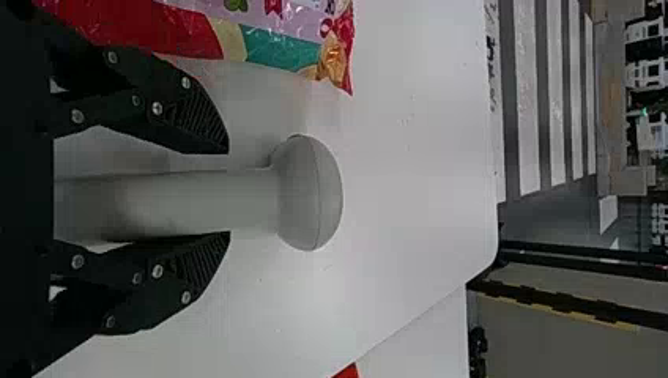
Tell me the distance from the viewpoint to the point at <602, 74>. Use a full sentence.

Looking through the camera, the point at <602, 74> is about 538.7 centimeters away.

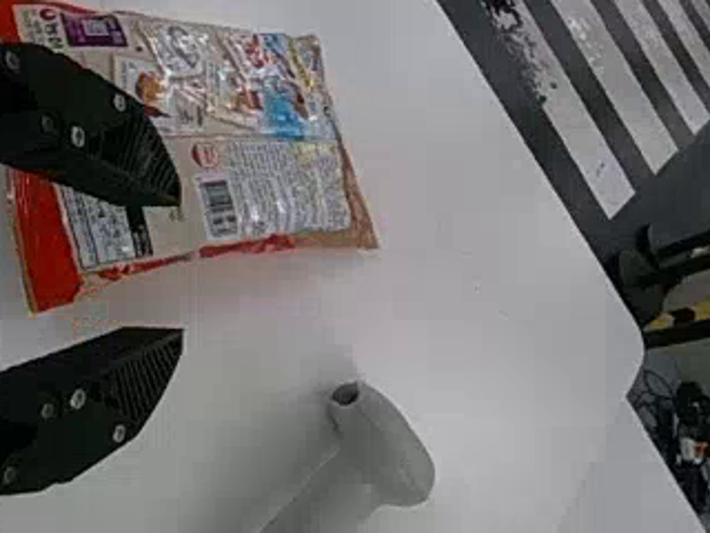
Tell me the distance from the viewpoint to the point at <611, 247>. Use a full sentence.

Looking through the camera, the point at <611, 247> is about 218.7 centimeters away.

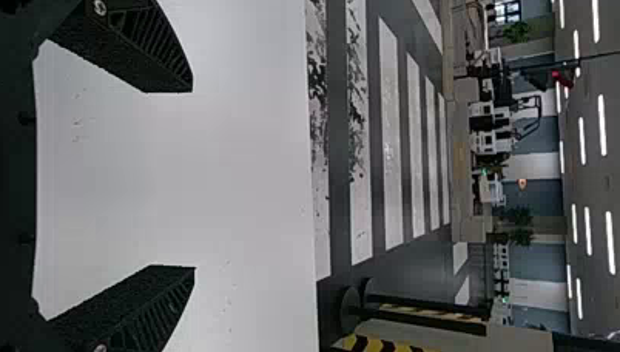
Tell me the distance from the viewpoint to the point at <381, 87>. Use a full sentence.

Looking through the camera, the point at <381, 87> is about 320.1 centimeters away.

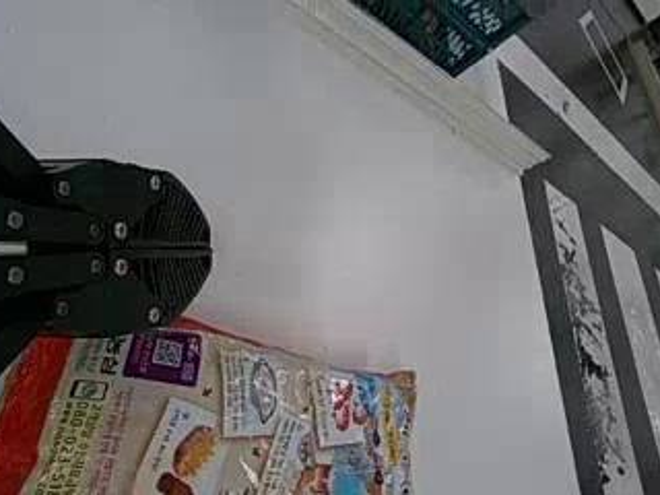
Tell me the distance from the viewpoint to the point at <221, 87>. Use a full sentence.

Looking through the camera, the point at <221, 87> is about 32.8 centimeters away.

